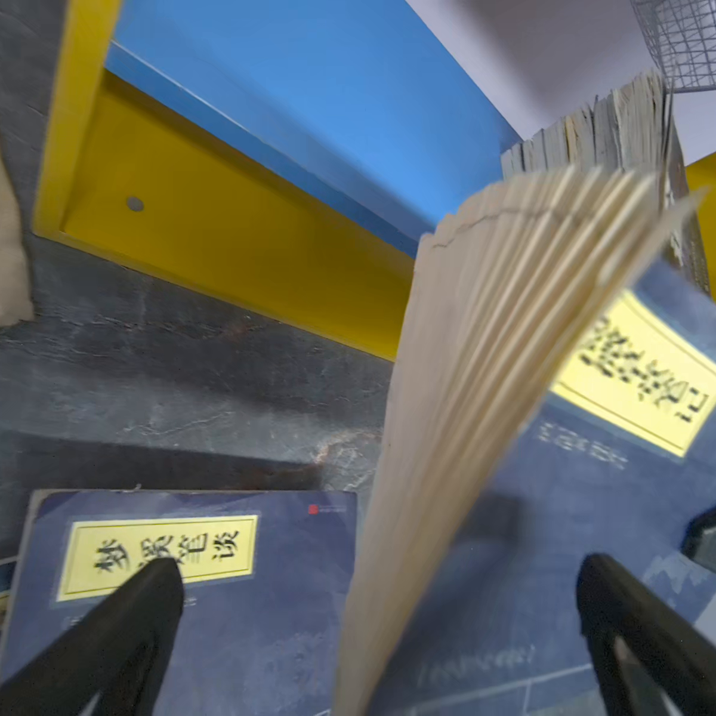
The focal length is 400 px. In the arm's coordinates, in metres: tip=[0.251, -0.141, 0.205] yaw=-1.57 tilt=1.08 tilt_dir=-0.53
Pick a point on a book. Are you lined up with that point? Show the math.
Book: pixel (259, 548)
Spot straight below the gripper: (127, 559)
Error right in the image ≈ 0.060 m
Error up in the image ≈ 0.004 m
Image right, in the arm's axes = (cos(yaw), sin(yaw)) = (cos(-1.57), sin(-1.57)) = (0.001, -1.000)
Image up, in the arm's axes = (-sin(yaw), cos(yaw)) = (1.000, 0.001)
Move = error right × image right + error up × image up = 0.060 × (0.001, -1.000) + 0.004 × (1.000, 0.001) = (0.004, -0.060) m
Target = tip + move = (0.251, -0.141) + (0.004, -0.060) = (0.255, -0.201) m
Distance to move = √(0.004² + (-0.060)²) = 0.060 m
Lined up (within 0.02 m)? 0.060 ≥ 0.02, so no
